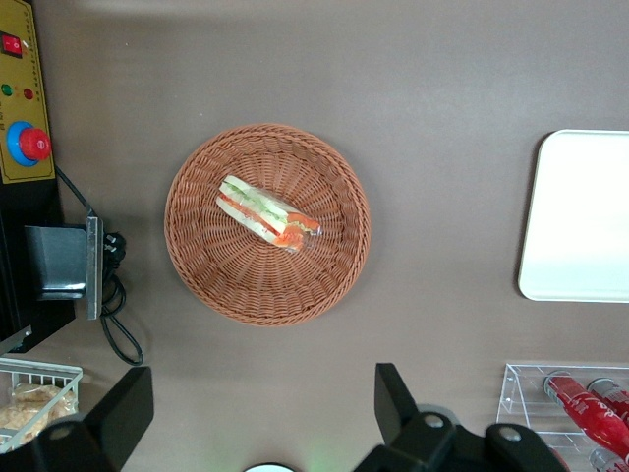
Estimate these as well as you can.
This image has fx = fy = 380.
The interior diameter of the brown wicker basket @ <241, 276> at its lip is 27.5 centimeters.
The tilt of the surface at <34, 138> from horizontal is 89°.
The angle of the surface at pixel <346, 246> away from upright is 39°.
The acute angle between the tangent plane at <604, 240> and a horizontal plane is 0°.
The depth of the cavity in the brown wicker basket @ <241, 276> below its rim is 4.5 centimeters.
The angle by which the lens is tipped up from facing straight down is 13°.
